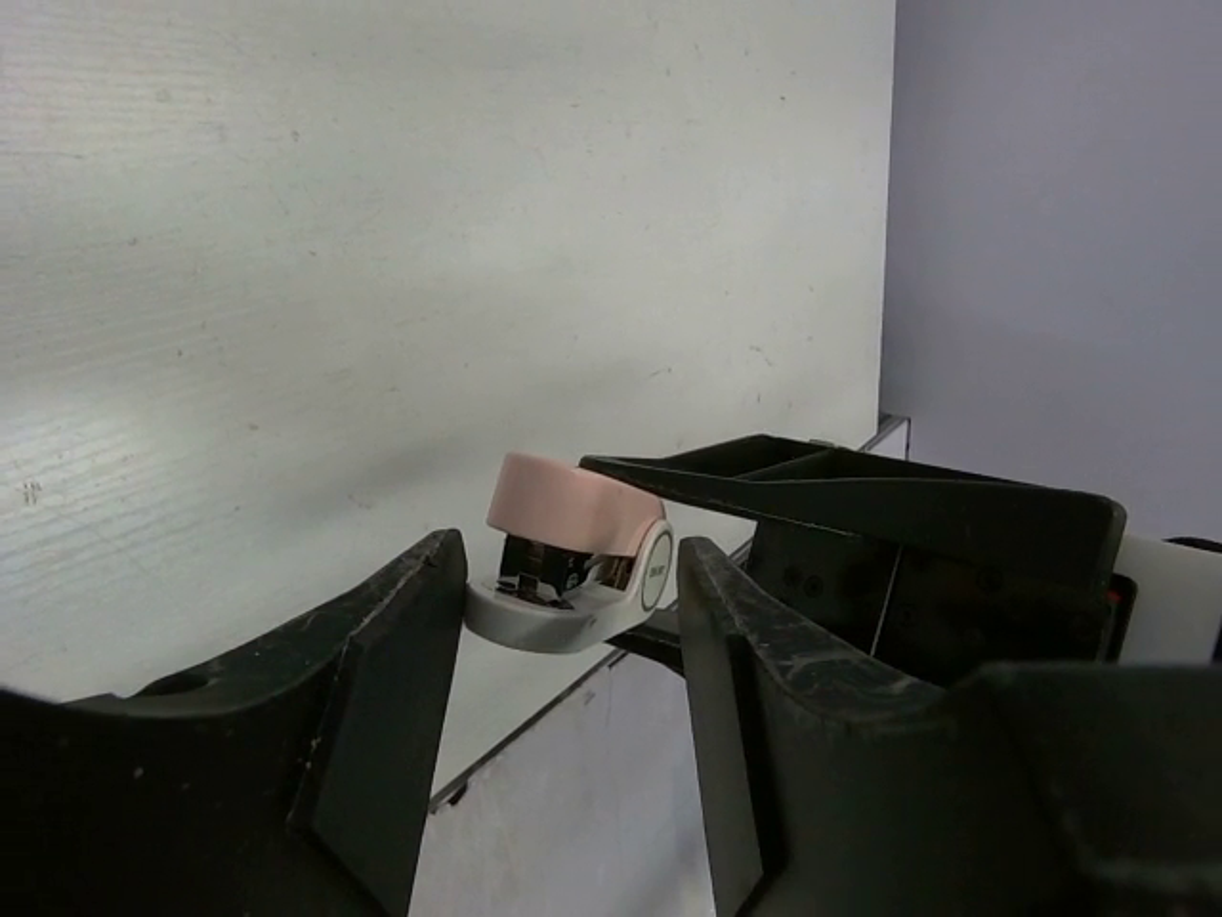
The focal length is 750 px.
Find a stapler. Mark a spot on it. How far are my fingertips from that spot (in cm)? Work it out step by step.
Where the fingertips would meet: at (569, 550), depth ≈ 14.9 cm
Stapler: at (587, 553), depth ≈ 15.2 cm
Forward = object depth − fingertip depth = 15.2 − 14.9 = 0.3 cm
Right of the fingertips ≈ 0.3 cm
Down from the fingertips ≈ 0.1 cm
Total distance = √(forward² + right² + down²) = √(0.3² + 0.3² + 0.1²) = 0.4 cm
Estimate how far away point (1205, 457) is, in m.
0.622
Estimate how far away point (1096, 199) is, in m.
0.602
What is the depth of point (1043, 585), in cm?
17.8
